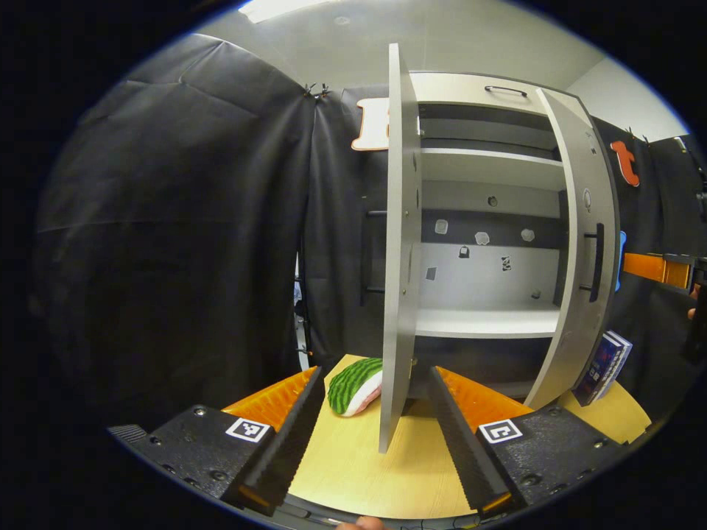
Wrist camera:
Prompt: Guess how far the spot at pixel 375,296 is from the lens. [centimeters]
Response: 85.5 cm

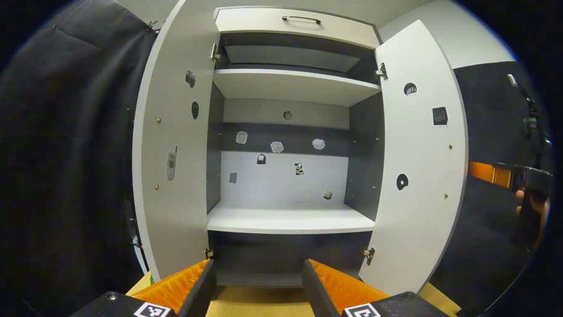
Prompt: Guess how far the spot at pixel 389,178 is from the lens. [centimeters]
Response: 42.8 cm

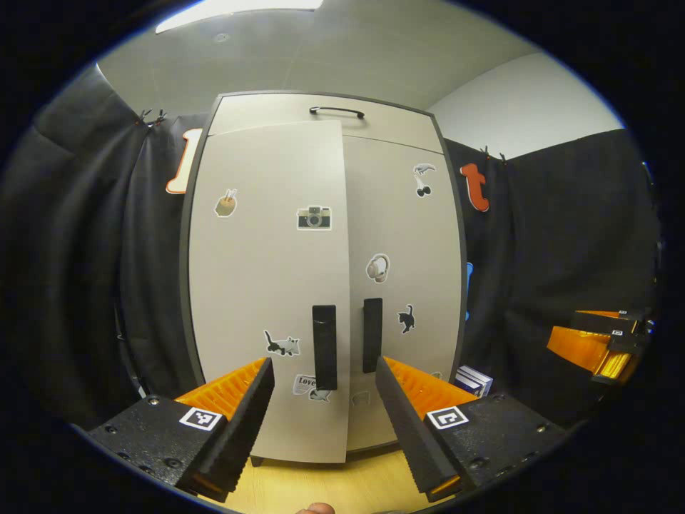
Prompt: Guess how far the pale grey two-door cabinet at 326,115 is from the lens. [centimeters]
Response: 38.4 cm

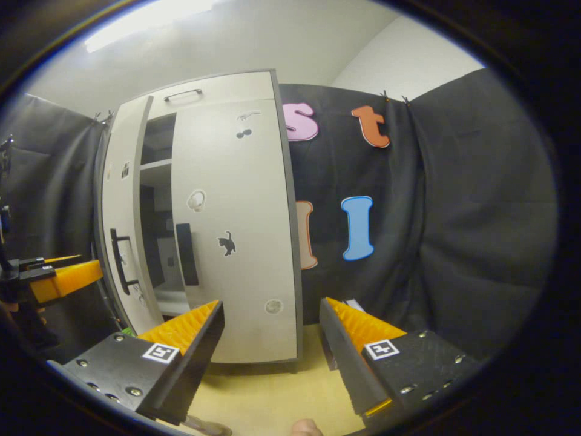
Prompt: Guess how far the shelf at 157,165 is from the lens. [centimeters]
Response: 40.9 cm

